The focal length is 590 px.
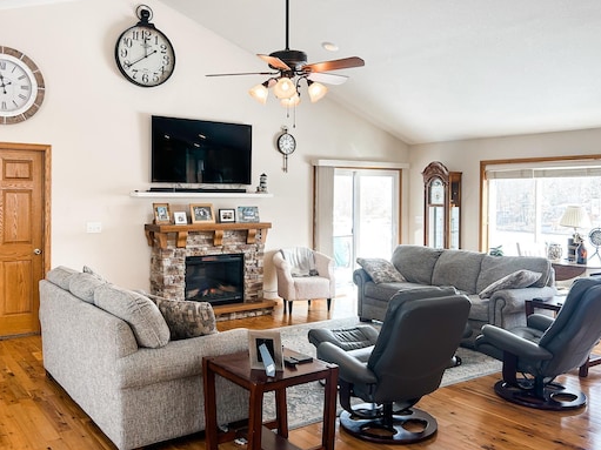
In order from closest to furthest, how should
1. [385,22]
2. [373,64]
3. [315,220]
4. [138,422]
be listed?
[138,422] < [385,22] < [373,64] < [315,220]

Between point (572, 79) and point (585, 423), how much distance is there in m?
3.51

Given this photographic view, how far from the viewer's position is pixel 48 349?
4513 mm

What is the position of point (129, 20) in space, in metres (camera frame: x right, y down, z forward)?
(-1.92, -2.30, 6.49)

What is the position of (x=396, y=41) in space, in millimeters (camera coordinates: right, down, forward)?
(1004, -1914, 6127)

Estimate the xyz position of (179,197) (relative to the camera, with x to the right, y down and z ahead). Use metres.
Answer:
(-1.44, -0.32, 6.94)

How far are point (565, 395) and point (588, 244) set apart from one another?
312 centimetres

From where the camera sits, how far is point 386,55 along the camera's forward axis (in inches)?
257

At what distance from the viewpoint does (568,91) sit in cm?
619

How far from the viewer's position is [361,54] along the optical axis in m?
6.62

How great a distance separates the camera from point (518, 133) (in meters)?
7.69

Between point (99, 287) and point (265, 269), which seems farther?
point (265, 269)

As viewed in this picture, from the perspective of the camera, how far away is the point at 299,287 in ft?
23.7

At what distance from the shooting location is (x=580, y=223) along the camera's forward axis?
6564mm

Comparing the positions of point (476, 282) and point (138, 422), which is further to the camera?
point (476, 282)

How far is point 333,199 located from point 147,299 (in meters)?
5.05

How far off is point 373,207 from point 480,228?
1610 mm

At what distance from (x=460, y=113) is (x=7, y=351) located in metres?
5.78

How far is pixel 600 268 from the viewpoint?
6363 mm

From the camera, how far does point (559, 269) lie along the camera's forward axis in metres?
6.56

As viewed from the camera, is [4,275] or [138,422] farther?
[4,275]

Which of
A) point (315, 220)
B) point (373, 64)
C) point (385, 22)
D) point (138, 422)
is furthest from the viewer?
point (315, 220)

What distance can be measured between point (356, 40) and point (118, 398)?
4554mm
